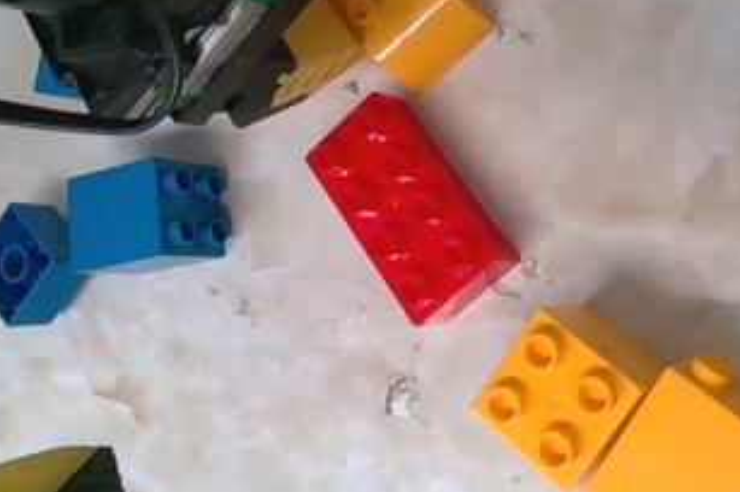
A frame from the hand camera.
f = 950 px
If someone said the red lego at (413,215) is to the right of the orange brick at (692,457) in this photo, would they be wrong?
1. yes 2. no
1.
To guard the orange brick at (692,457) against a sideways collision with the red lego at (413,215), on which side of the orange brick at (692,457) should a bumper go, right or left?
1. left 2. right
1.
